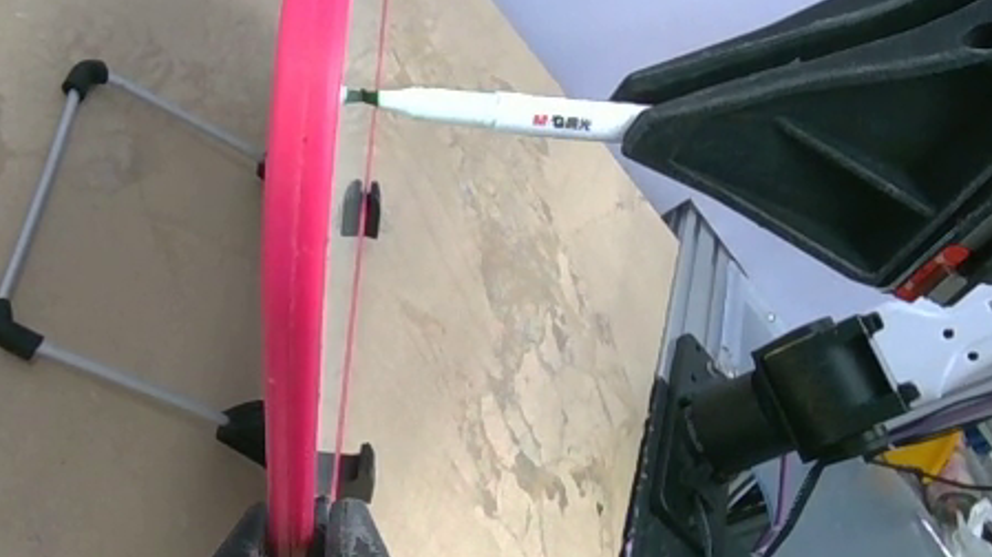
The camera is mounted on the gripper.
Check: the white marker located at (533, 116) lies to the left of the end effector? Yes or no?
no
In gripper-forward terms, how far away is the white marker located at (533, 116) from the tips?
11.9 centimetres or so.
